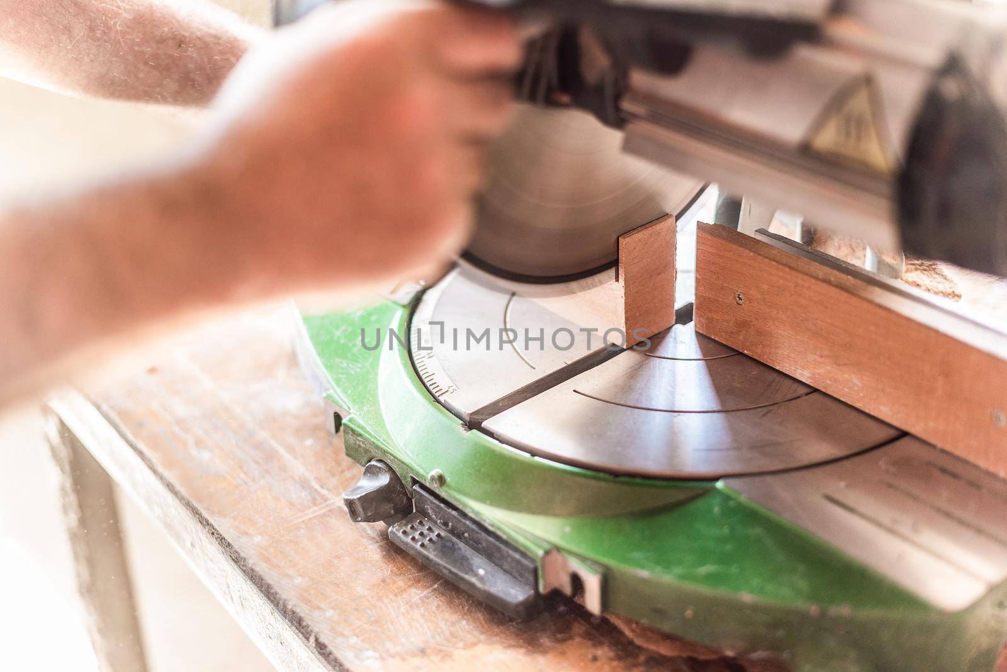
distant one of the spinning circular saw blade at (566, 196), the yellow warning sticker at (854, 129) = The spinning circular saw blade.
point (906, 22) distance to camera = 88.5 cm.
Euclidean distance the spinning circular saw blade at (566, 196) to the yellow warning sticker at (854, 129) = 27.3 cm.
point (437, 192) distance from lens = 95.1 cm.
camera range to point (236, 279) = 92.9 cm.
